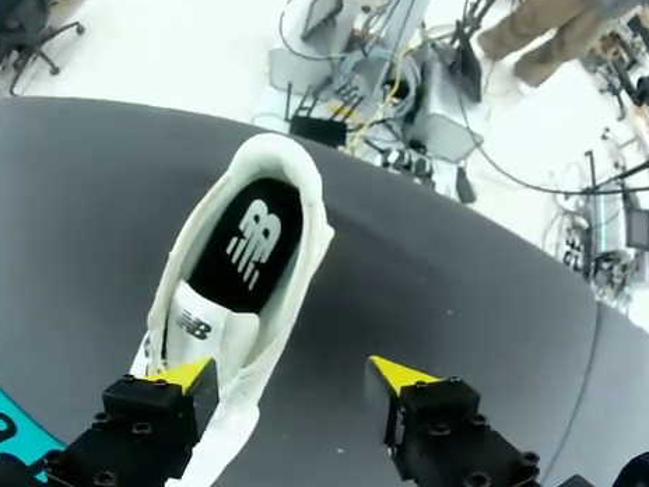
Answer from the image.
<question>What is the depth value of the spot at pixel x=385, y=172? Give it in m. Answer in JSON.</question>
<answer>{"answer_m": 0.278}</answer>
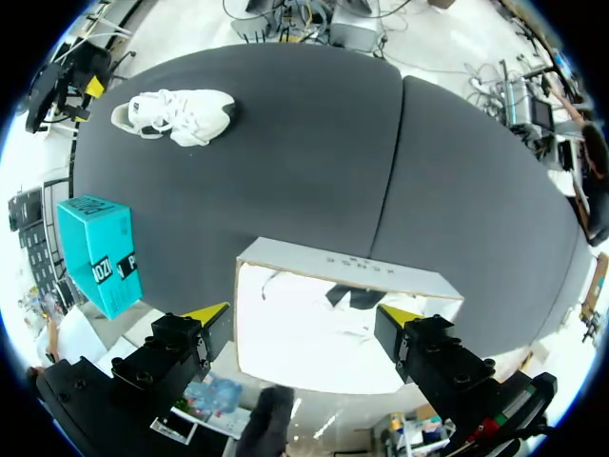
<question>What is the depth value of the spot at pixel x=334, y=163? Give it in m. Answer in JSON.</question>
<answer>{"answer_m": 0.318}</answer>
